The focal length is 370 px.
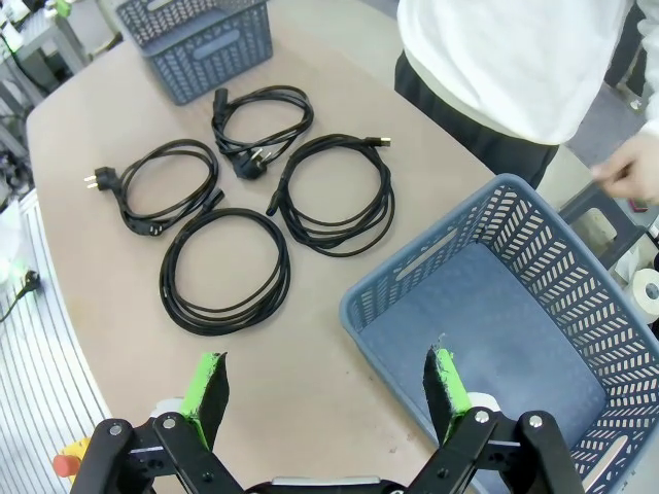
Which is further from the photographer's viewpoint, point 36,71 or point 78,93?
point 36,71

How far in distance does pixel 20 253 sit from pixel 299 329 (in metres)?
0.71

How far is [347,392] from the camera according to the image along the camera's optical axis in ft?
1.26

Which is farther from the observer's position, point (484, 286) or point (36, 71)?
point (36, 71)

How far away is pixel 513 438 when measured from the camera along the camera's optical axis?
3.39 inches

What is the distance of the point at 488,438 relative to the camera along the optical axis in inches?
3.33

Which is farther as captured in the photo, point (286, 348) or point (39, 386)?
point (39, 386)

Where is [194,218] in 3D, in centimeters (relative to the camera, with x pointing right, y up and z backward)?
(-17.9, 5.0, -47.3)

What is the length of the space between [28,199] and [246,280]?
0.74 m

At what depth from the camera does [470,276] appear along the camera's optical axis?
420 mm

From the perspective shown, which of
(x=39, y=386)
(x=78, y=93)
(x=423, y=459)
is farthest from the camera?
(x=78, y=93)

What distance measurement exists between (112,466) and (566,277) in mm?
400

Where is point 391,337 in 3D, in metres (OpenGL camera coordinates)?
(0.070, -0.089, -0.399)

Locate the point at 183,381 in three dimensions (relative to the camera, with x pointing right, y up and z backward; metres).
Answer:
(-0.170, -0.147, -0.399)

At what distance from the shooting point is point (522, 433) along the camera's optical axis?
0.272 feet

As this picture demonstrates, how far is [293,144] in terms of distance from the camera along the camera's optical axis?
1.701 ft

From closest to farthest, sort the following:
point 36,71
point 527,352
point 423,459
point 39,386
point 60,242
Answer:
point 423,459, point 527,352, point 60,242, point 39,386, point 36,71

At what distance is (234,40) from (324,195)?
0.31 meters

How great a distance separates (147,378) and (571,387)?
51.3 centimetres

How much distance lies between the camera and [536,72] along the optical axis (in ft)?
1.22

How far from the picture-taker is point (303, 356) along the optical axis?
0.40 metres

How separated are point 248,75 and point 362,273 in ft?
1.35

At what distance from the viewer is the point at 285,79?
1.893 feet
